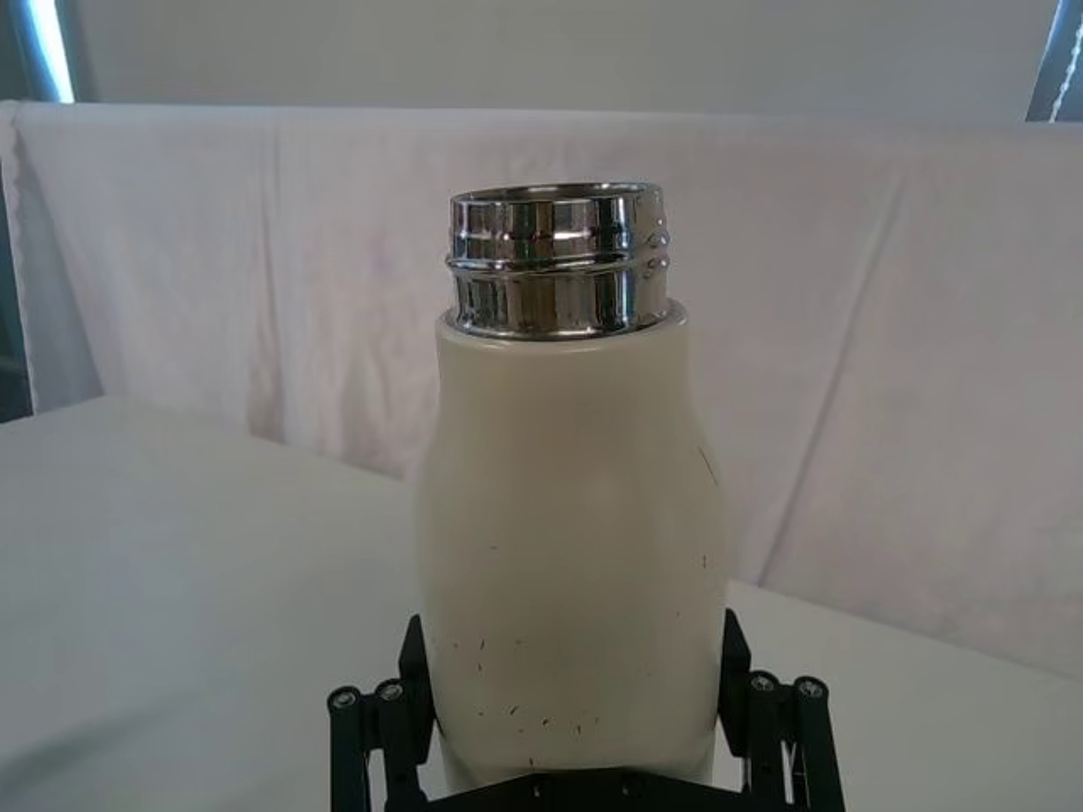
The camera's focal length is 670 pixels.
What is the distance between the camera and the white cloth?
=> That's 0.426 metres.
